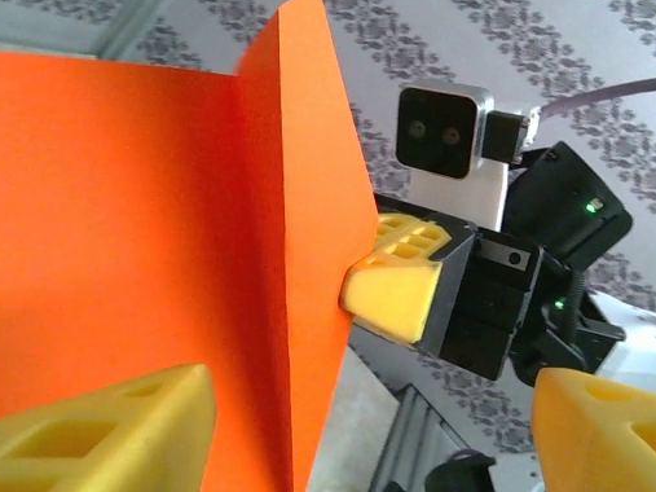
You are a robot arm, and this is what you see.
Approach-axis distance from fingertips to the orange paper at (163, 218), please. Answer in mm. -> About 79mm.
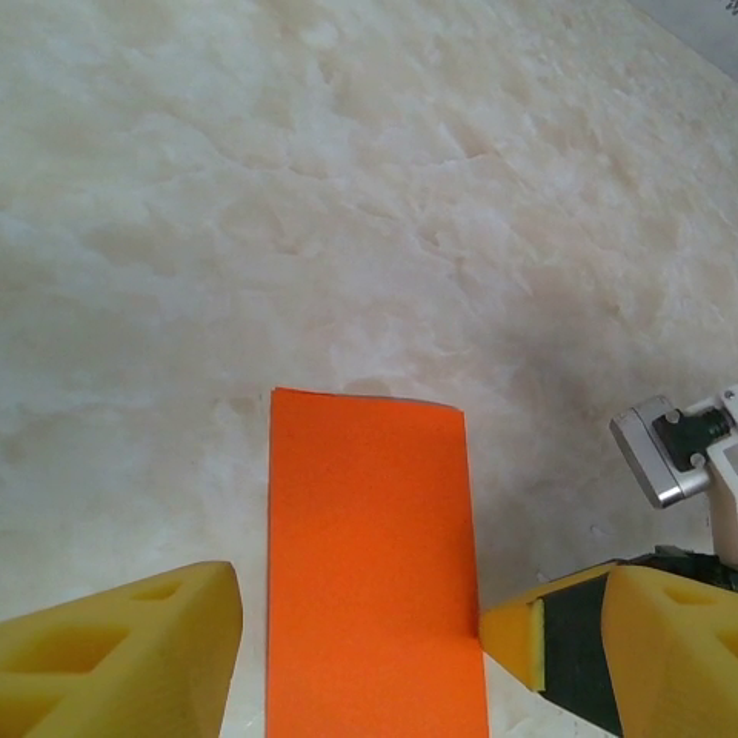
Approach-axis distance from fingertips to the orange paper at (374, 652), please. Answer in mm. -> About 96mm.
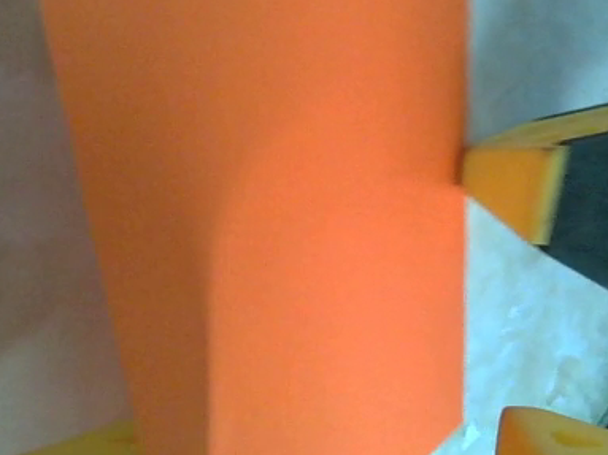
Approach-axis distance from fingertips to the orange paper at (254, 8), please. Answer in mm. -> About 75mm.
